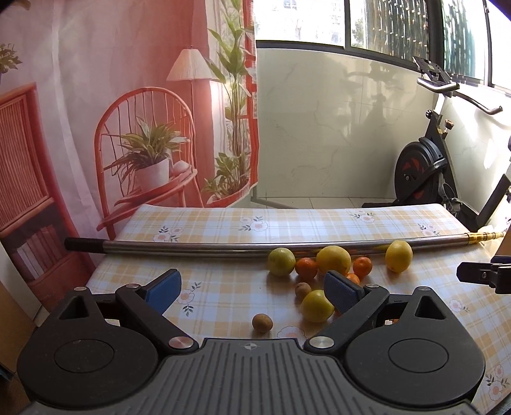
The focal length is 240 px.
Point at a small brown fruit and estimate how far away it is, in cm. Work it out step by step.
Pixel: (262, 322)
Edges: (251, 324), (273, 324)
Span in pixels = 273 - 251 = 22 px
True span ≈ 2.9 cm
Depth = focal length * true span / span in pixels = 240 * 2.9 / 22 = 31.6 cm
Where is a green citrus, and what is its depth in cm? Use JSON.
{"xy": [281, 262], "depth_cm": 37.8}
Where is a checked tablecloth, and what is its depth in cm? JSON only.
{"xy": [224, 230], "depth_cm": 51.7}
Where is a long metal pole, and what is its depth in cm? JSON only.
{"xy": [224, 247], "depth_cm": 42.8}
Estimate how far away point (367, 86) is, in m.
1.223
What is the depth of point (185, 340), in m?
0.062
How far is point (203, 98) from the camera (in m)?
0.829
